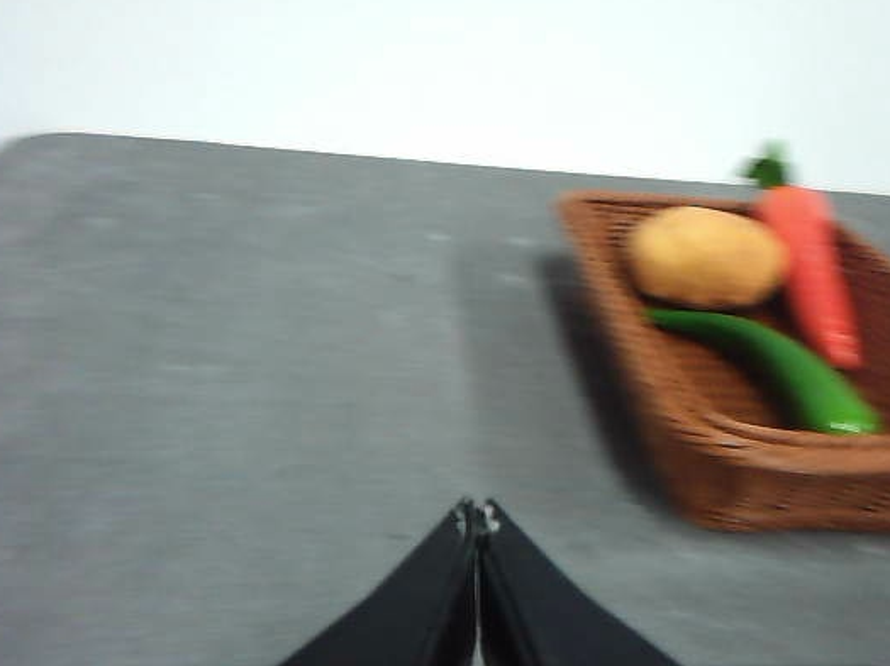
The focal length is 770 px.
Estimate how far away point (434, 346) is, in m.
0.427
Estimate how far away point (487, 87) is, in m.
0.710
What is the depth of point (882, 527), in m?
0.325
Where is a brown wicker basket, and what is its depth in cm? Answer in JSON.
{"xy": [770, 473], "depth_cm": 28.0}
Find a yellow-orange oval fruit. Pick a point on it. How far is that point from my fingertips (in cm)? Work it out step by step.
Where the fingertips would meet: at (476, 526), depth ≈ 13.3 cm
Yellow-orange oval fruit: at (706, 255), depth ≈ 45.4 cm
Ahead = object depth − fingertip depth = 45.4 − 13.3 = 32.1 cm
Right of the fingertips ≈ 13.5 cm
Down from the fingertips ≈ -9.5 cm
Straight-line distance = √(ahead² + right² + down²) = √(32.1² + 13.5² + (-9.5)²) = 36.1 cm
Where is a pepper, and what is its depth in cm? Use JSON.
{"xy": [780, 363], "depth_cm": 38.0}
